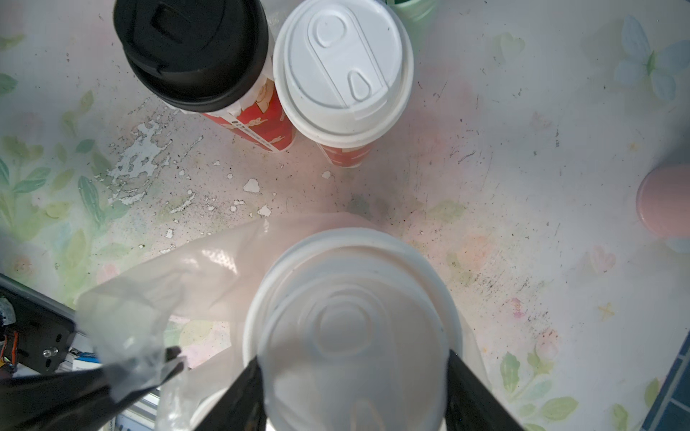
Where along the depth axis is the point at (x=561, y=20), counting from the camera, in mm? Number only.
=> 323
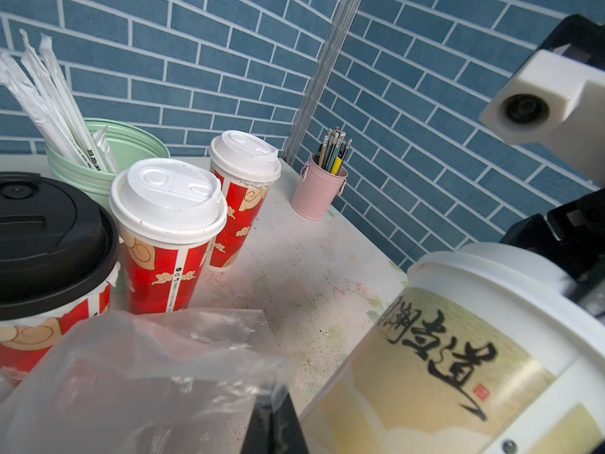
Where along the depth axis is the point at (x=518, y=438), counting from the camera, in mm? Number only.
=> 76
